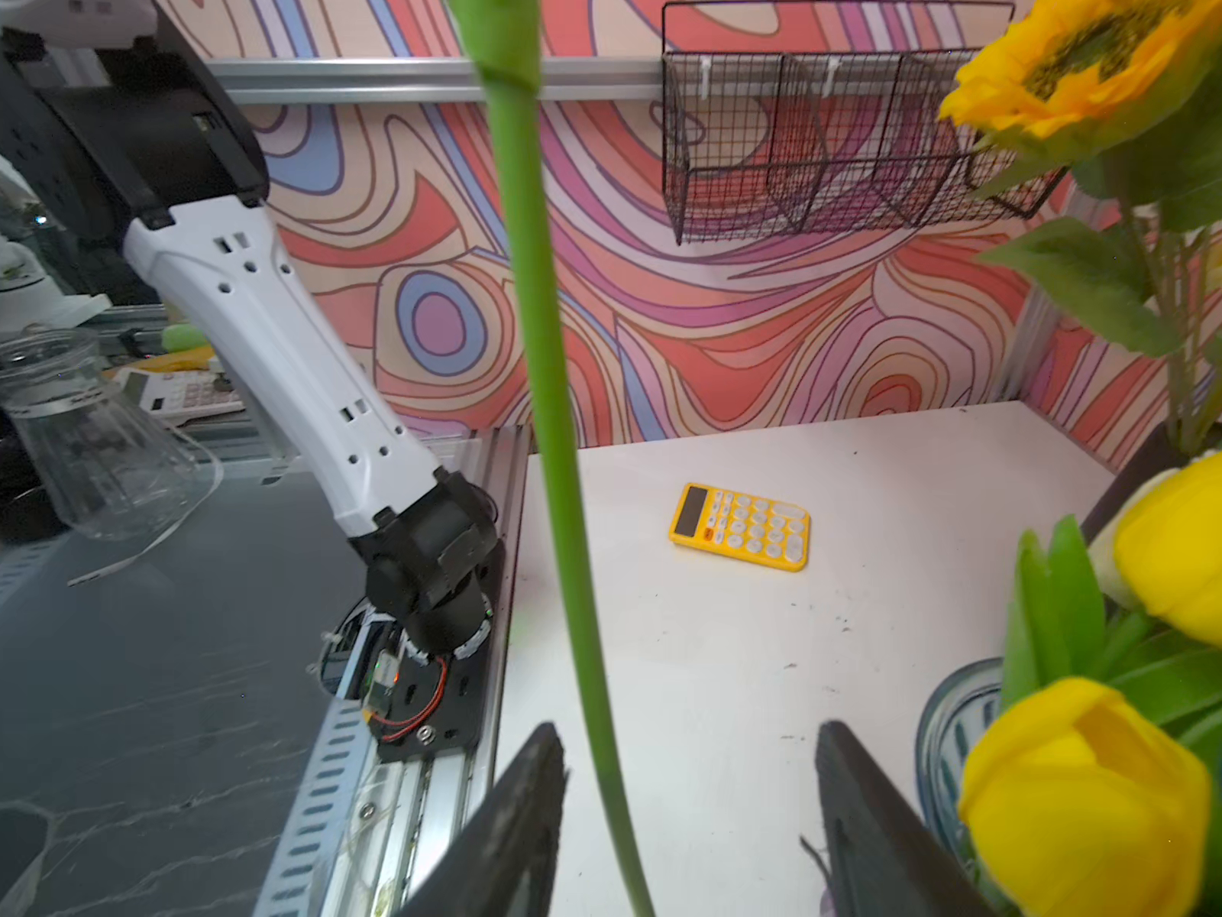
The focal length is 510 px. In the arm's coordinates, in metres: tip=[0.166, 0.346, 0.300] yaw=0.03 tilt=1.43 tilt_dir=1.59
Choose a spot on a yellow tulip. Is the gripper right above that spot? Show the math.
Yellow tulip: pixel (1086, 794)
Going straight down, the gripper lands: below the image
Offset right in the image ≈ 0.063 m
Offset up in the image ≈ -0.010 m (as if seen from straight overhead; perspective puts the point's pixel above the landing spot)
Image right, in the arm's axes = (cos(yaw), sin(yaw)) = (cos(0.03), sin(0.03)) = (1.000, 0.030)
Image up, in the arm's axes = (-sin(yaw), cos(yaw)) = (-0.030, 1.000)
Move = offset right × image right + offset up × image up = 0.063 × (1.000, 0.030) + (-0.010) × (-0.030, 1.000) = (0.063, -0.008) m
New position = tip + move = (0.166, 0.346) + (0.063, -0.008) = (0.229, 0.338) m
Distance to move = √(0.063² + (-0.008)²) = 0.064 m
Lined up (within 0.02 m)? 0.064 ≥ 0.02, so no
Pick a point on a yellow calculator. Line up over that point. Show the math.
Yellow calculator: pixel (745, 526)
Going straight down, the gripper lands: below the image
Offset right in the image ≈ 0.070 m
Offset up in the image ≈ 0.356 m
Image right, in the arm's axes = (cos(yaw), sin(yaw)) = (cos(0.03), sin(0.03)) = (1.000, 0.030)
Image up, in the arm's axes = (-sin(yaw), cos(yaw)) = (-0.030, 1.000)
Move = offset right × image right + offset up × image up = 0.070 × (1.000, 0.030) + 0.356 × (-0.030, 1.000) = (0.059, 0.358) m
New position = tip + move = (0.166, 0.346) + (0.059, 0.358) = (0.225, 0.704) m
Distance to move = √(0.059² + 0.358²) = 0.363 m
Lined up already (within 0.02 m)? 0.363 ≥ 0.02, so no
